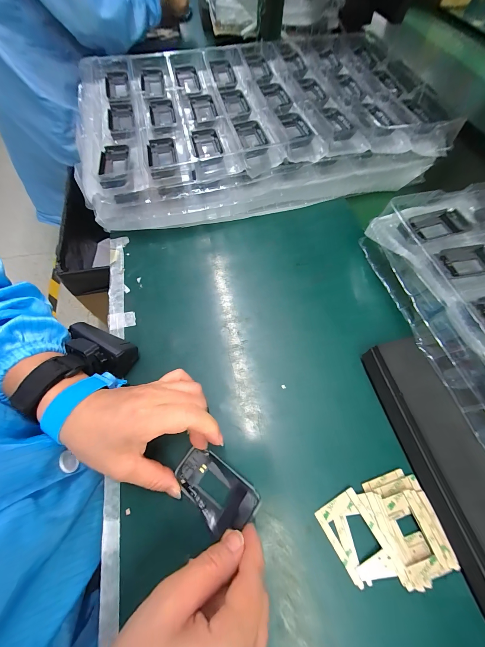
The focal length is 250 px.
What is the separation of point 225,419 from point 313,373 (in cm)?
10.4

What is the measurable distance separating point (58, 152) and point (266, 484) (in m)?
0.974

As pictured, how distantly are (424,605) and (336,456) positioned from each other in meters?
0.110

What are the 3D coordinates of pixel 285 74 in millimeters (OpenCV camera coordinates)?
(70, -408, 418)

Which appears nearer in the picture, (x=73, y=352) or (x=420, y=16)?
(x=73, y=352)

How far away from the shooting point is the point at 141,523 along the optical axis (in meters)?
0.219

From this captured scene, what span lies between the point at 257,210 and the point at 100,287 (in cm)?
45.7

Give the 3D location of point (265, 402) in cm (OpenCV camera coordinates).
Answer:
(2.3, 8.1, 26.1)

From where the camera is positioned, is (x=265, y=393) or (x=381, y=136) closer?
(x=265, y=393)

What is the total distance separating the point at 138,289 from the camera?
1.081 feet

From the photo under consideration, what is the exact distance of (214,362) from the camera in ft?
0.920

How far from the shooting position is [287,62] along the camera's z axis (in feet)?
1.516

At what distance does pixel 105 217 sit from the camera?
0.338m

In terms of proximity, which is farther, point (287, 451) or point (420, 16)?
point (420, 16)

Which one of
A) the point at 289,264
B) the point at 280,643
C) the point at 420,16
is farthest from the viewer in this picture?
the point at 420,16

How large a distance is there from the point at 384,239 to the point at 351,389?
176mm

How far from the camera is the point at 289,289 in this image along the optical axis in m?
0.326

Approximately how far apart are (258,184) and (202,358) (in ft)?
0.838

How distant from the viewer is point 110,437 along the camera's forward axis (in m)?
0.193

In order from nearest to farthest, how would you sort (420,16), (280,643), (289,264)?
(280,643) < (289,264) < (420,16)

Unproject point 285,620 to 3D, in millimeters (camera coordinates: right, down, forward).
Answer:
(32, 221, 191)

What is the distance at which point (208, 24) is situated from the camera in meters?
0.686

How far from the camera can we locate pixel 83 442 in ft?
0.641
